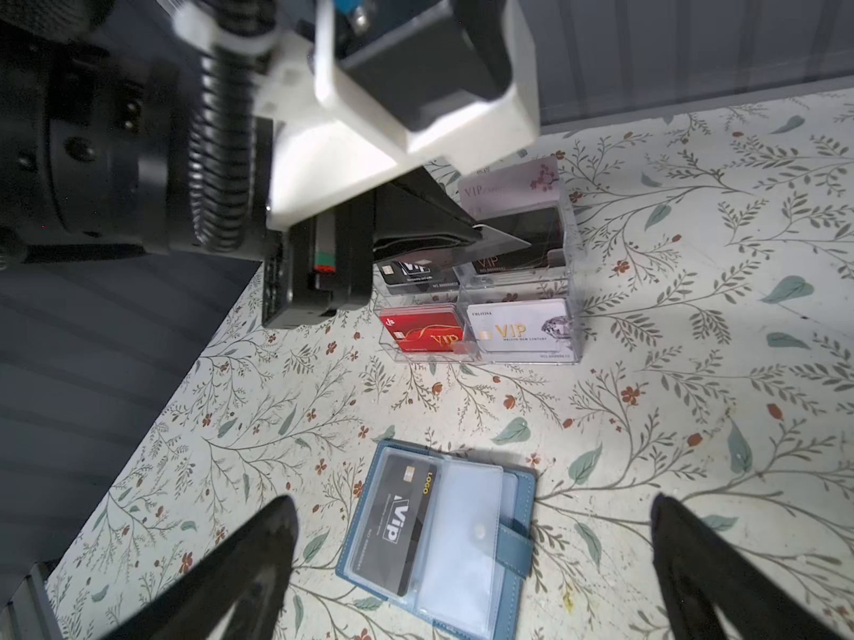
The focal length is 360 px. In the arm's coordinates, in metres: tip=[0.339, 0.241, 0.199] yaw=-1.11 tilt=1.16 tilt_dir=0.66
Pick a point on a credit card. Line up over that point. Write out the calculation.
Credit card: at (539, 228)
Where the gripper would land: (591, 565)
Gap right in the picture ≈ 0.016 m (as if seen from straight overhead; perspective puts the point's pixel left of the landing spot)
Gap up in the picture ≈ 0.200 m
Picture right, in the arm's axes = (cos(yaw), sin(yaw)) = (cos(-1.11), sin(-1.11)) = (0.445, -0.896)
Picture up, in the arm's axes = (-sin(yaw), cos(yaw)) = (0.896, 0.445)
Move = gap right × picture right + gap up × picture up = 0.016 × (0.445, -0.896) + 0.200 × (0.896, 0.445) = (0.186, 0.075) m
Target = tip + move = (0.339, 0.241) + (0.186, 0.075) = (0.525, 0.316) m
Length of the move = √(0.186² + 0.075²) = 0.201 m
Lined up to begin with (within 0.02 m)? 0.201 ≥ 0.02, so no
